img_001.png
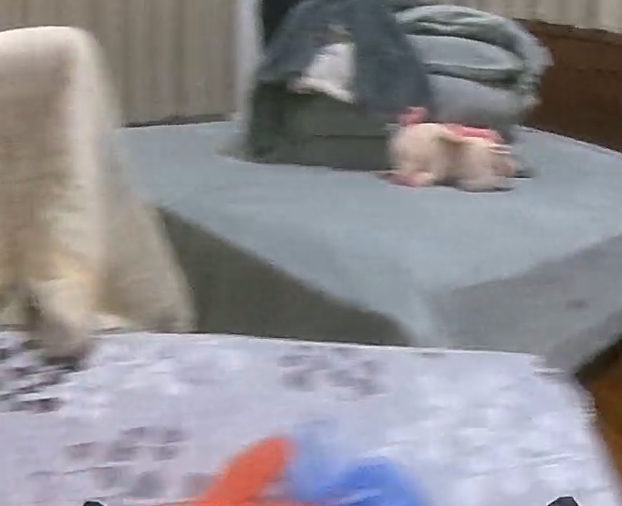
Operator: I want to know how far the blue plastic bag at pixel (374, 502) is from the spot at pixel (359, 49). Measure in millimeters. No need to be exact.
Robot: approximately 1358 mm
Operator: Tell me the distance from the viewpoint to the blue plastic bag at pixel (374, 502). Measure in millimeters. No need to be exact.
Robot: approximately 266 mm
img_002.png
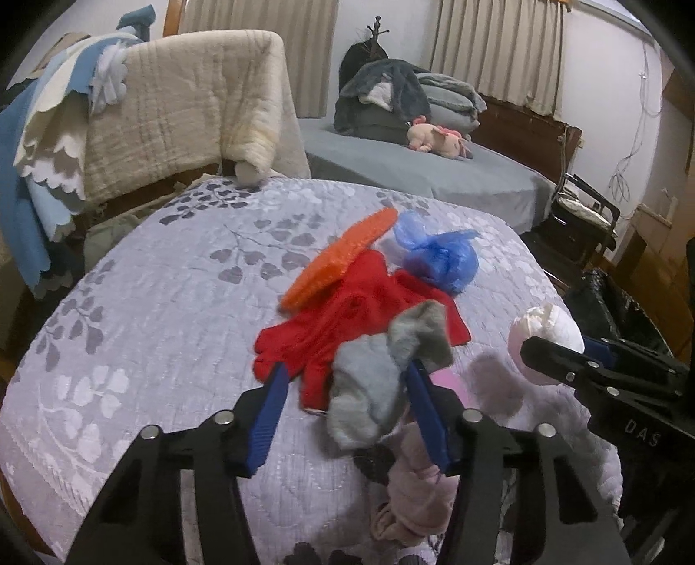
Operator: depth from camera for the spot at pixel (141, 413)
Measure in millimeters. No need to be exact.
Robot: approximately 118 mm
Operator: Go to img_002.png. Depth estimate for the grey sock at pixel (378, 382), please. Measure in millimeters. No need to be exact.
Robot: approximately 115 mm
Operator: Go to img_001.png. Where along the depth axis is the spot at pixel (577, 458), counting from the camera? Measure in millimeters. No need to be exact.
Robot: approximately 352 mm
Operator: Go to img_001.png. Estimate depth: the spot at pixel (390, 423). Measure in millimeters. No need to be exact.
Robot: approximately 400 mm
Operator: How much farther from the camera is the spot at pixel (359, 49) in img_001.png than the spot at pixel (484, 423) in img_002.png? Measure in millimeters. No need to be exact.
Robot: 1370 mm
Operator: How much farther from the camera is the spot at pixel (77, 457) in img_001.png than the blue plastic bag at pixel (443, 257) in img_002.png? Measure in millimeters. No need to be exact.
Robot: 140 mm
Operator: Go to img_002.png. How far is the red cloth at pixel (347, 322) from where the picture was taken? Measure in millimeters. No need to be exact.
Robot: approximately 148 mm
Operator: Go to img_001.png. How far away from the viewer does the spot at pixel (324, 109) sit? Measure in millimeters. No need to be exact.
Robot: approximately 1505 mm
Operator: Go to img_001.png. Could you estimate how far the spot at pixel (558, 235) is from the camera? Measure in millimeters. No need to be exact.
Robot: approximately 1042 mm
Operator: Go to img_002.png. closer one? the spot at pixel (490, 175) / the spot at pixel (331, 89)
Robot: the spot at pixel (490, 175)
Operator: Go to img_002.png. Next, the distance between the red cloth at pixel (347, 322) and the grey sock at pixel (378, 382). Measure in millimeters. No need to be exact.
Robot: approximately 43 mm
